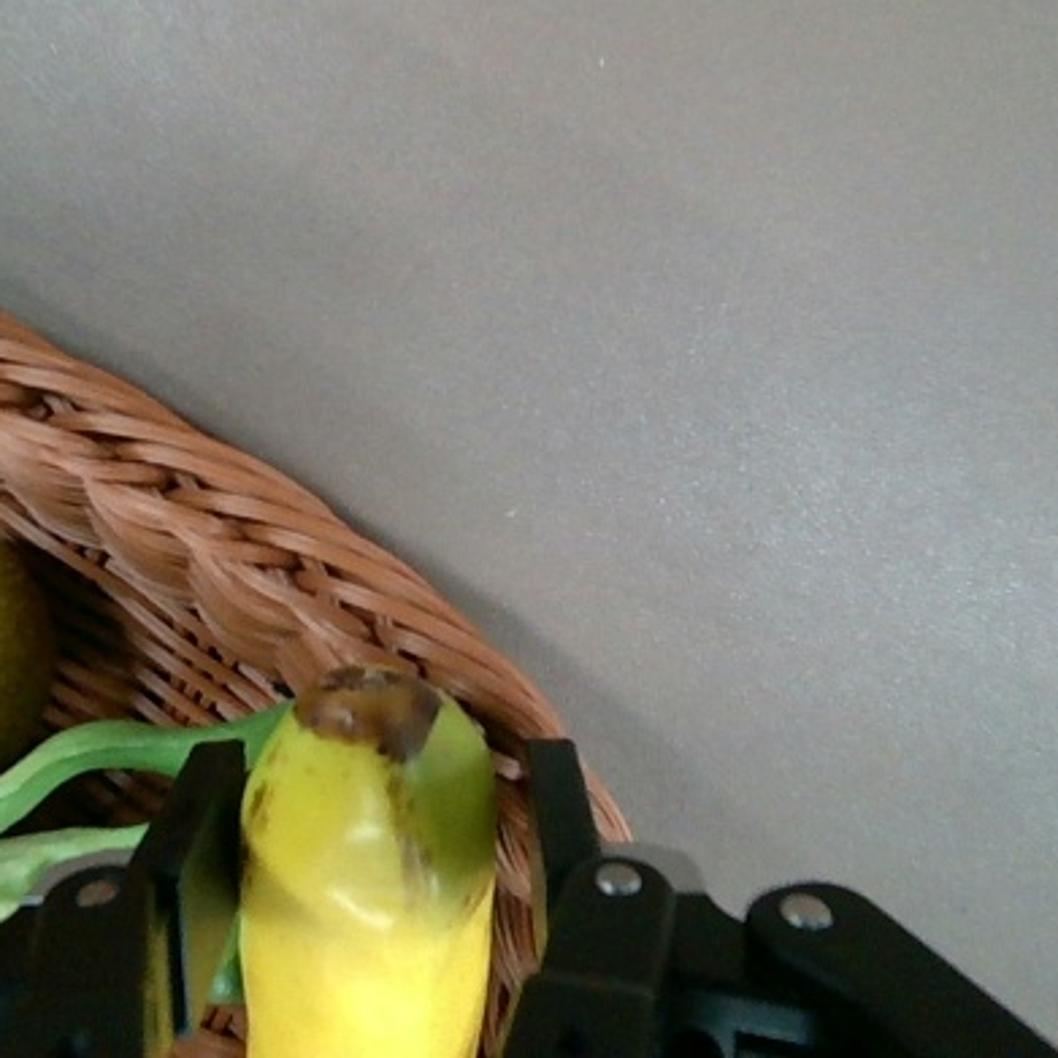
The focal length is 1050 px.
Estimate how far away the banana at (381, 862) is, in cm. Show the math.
Real size: about 3.4 cm
Edges: (243, 860), (495, 865)
Apparent size = sqrt((495 - 243)^2 + (865 - 860)^2) = 252 px
Distance = focal length * real size / apparent size = 1050 * 3.4 / 252 = 14.2 cm
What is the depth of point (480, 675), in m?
0.162
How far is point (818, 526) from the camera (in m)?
0.223
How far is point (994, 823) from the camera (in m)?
0.227
